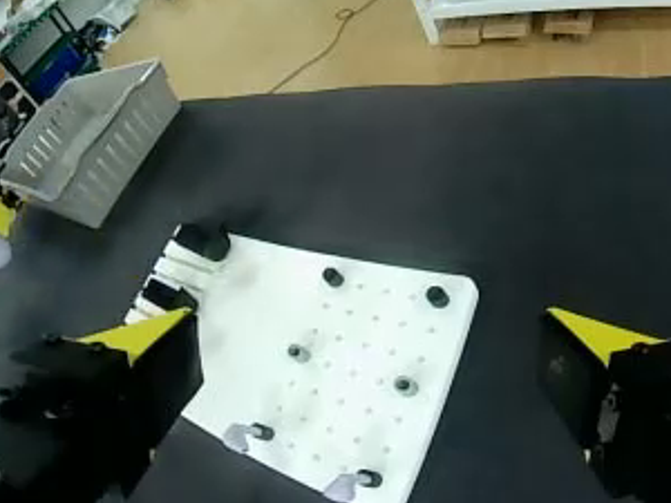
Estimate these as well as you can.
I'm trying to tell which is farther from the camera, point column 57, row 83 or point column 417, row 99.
Point column 57, row 83 lies farther out.
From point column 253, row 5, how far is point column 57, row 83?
It comes to 192.7 centimetres.
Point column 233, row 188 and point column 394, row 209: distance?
They're about 18.2 centimetres apart.
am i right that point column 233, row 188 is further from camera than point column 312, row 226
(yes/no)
yes
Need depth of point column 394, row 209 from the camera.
Around 35.9 centimetres.
